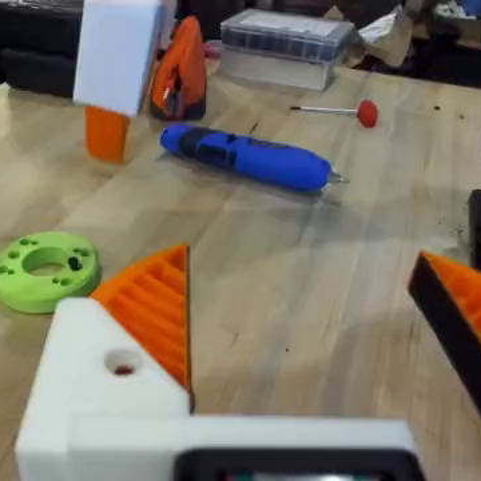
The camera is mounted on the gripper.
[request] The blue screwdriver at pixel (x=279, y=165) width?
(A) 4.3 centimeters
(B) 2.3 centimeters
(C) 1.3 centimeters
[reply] (A)
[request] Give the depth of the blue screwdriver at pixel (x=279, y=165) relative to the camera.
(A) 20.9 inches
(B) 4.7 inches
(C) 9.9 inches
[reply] (A)
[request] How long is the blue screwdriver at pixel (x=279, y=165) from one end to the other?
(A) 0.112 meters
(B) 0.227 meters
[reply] (B)
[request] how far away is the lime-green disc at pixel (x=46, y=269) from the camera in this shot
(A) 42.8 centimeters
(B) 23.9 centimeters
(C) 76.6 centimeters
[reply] (A)
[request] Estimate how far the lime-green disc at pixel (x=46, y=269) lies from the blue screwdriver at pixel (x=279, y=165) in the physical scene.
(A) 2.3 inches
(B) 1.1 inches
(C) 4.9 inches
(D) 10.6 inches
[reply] (D)
